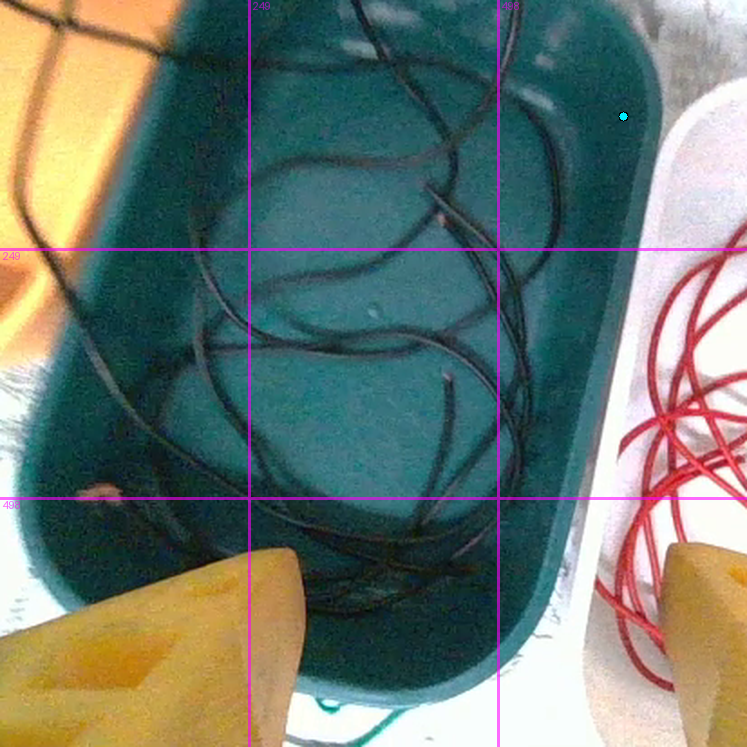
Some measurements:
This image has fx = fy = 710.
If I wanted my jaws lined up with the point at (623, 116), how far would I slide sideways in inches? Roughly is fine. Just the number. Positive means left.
-2
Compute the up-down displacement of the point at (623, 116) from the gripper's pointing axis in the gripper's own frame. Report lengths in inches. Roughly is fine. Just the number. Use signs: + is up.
+1
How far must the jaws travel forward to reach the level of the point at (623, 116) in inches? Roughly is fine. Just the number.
8
